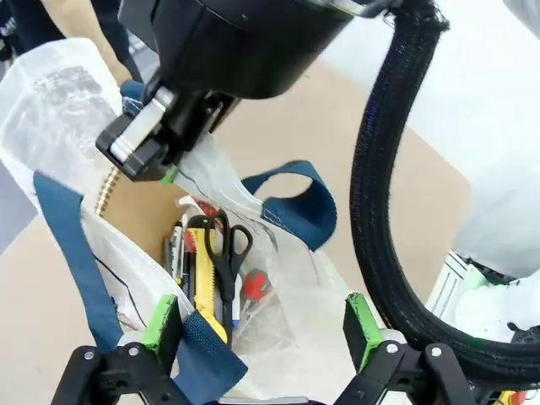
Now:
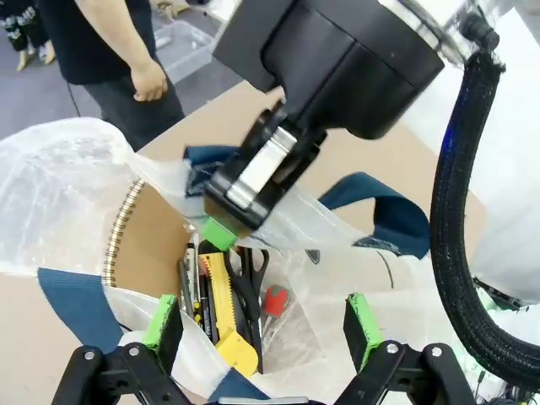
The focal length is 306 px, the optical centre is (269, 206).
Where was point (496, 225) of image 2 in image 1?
[486, 204]
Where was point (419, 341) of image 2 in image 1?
hidden
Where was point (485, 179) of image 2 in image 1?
[471, 157]
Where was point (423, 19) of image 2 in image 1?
out of view
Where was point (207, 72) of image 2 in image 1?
hidden
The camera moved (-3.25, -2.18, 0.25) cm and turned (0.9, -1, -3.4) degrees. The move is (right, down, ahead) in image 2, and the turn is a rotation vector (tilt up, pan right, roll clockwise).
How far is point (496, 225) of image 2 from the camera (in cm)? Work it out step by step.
In image 1: (486, 204)
Lens distortion: too large to triangulate
Depth by eye ≈ 112.1 cm
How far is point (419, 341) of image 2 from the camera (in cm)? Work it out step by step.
In image 1: hidden, so can't triangulate
Depth by eye ≈ 44.0 cm
